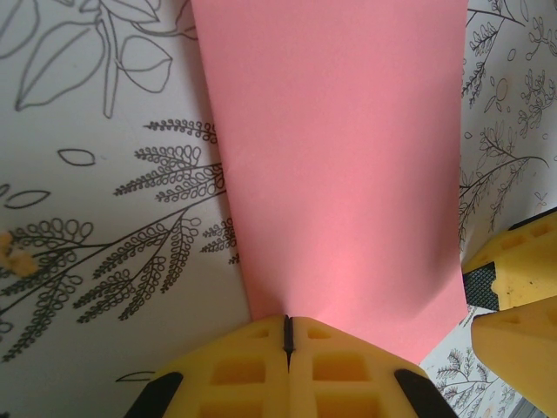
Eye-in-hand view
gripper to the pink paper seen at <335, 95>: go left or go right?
right
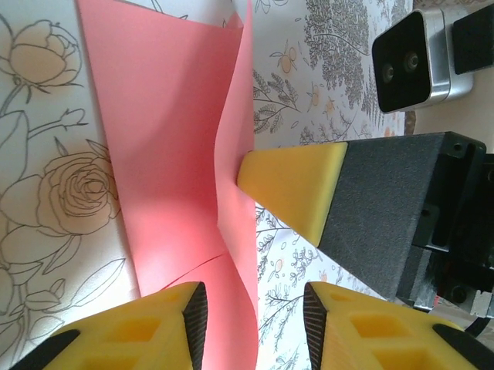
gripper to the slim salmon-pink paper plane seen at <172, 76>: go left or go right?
left
